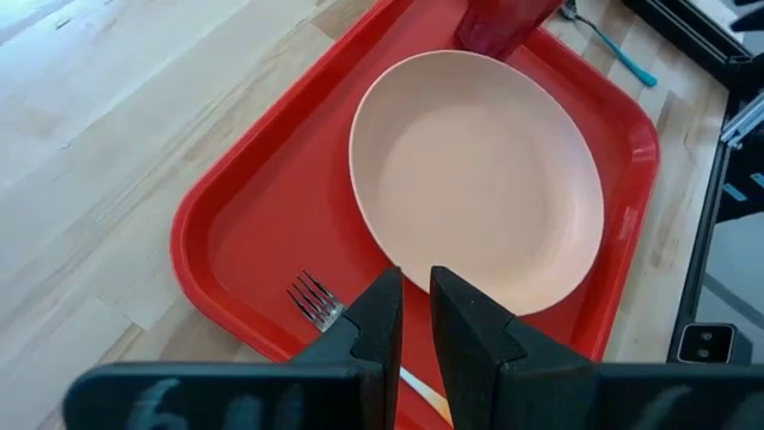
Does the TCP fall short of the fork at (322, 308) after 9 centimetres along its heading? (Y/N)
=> Y
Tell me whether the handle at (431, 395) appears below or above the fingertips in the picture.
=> The handle at (431, 395) appears below the fingertips in the picture.
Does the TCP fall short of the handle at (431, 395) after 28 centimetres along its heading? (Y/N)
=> N
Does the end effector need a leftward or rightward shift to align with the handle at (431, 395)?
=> right
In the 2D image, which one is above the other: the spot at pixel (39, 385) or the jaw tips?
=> In the 2D image, the jaw tips are above the spot at pixel (39, 385).
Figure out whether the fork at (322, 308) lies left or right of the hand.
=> Hmm, left.
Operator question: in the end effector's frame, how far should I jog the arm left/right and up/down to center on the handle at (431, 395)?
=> You'd move 2.6 centimetres to the right and 17.8 centimetres down.
